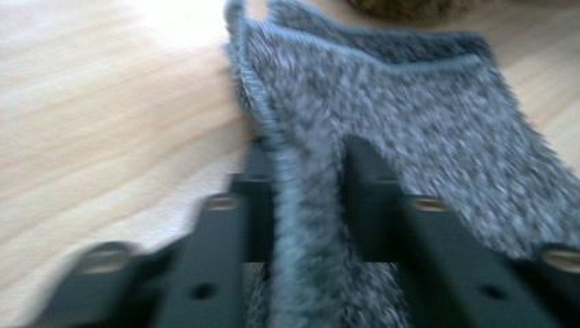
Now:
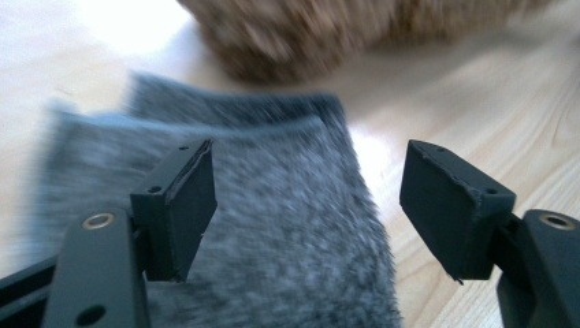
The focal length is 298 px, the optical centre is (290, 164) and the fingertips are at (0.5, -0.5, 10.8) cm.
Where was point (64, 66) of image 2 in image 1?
out of view
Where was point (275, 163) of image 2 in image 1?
[435, 102]
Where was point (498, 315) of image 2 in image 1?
out of view
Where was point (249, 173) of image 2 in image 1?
[410, 110]
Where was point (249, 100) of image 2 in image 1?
[388, 36]
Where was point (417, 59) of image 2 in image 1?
[558, 9]
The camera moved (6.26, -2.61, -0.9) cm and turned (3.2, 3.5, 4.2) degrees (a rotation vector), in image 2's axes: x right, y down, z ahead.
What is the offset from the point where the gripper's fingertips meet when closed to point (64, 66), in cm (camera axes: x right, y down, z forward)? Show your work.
Same point in image 1: out of view, so can't triangulate
Estimated depth ≈ 17.9 cm
Right of the camera ≈ -13.7 cm
Down from the camera ≈ -6.0 cm
Offset = (right, down, depth) - fingertips = (-13.7, -6.0, 17.9) - (0.5, -0.5, 10.8) = (-14.2, -5.5, 7.1) cm
Between the fingers? no
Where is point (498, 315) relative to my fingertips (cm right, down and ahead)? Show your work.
Same point in image 1: out of view, so can't triangulate
Estimated depth ≈ 13.6 cm
Right of the camera ≈ 9.6 cm
Down from the camera ≈ 7.0 cm
Offset = (right, down, depth) - fingertips = (9.6, 7.0, 13.6) - (0.5, -0.5, 10.8) = (9.1, 7.5, 2.8) cm
Between the fingers? no
